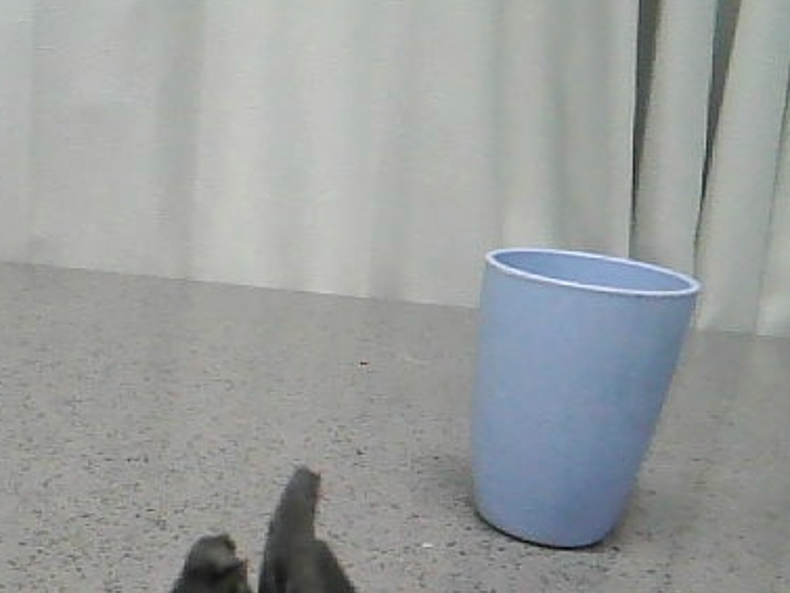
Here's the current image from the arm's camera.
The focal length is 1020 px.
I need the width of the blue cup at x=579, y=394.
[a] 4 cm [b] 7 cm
b

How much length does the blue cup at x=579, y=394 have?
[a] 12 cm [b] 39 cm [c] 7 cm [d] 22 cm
a

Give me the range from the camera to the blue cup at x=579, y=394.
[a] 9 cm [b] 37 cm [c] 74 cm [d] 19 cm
b

